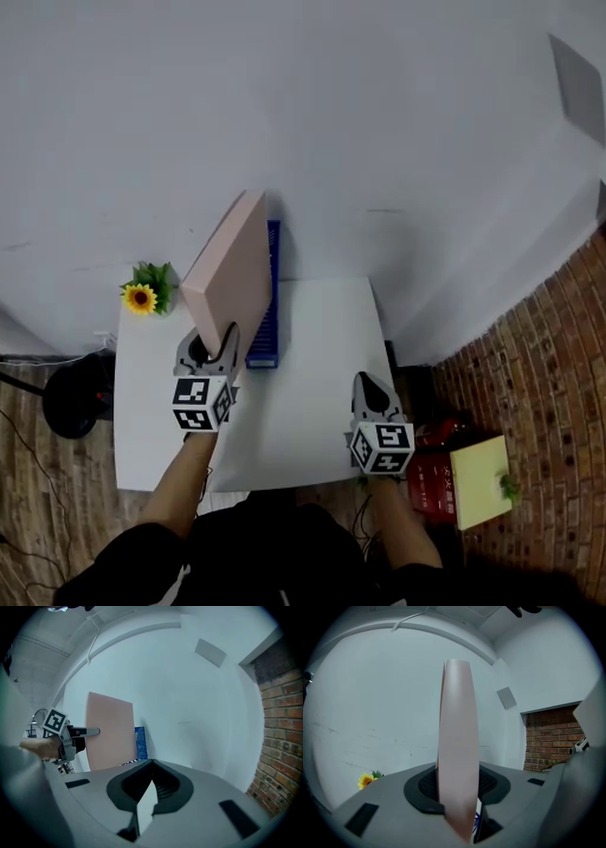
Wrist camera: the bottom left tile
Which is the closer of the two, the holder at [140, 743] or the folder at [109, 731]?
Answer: Should be the folder.
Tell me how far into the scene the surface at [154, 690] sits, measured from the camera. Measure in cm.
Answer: About 45.8 cm.
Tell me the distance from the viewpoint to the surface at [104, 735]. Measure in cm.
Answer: It's roughly 25.5 cm from the lens.
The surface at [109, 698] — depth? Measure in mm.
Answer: I'd say 279 mm.
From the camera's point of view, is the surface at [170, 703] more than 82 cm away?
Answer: No.
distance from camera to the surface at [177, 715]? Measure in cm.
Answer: Depth: 44.2 cm.
